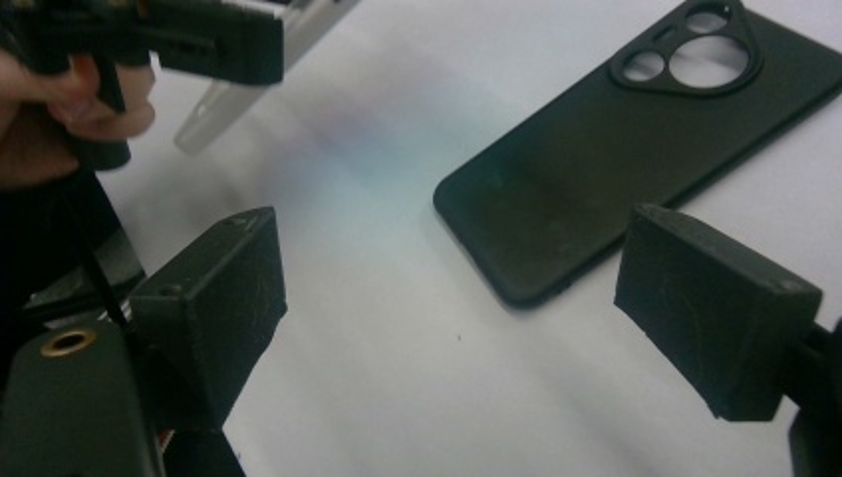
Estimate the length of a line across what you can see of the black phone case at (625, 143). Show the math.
Real span ≈ 16.1 cm
Edges: (470, 254), (786, 30)
Apparent span = √((786 − 470)² + (254 − 30)²) = 387 px
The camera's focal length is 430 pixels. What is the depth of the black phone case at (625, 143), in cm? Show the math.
Depth = focal length × real span / apparent span = 430 × 16.1 / 387 = 17.9 cm
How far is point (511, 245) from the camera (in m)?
0.18
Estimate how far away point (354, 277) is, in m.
0.22
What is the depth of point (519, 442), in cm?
16.2
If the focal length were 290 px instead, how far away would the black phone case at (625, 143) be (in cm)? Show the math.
Depth = focal length × real span / apparent span = 290 × 16.1 / 387 = 12.1 cm
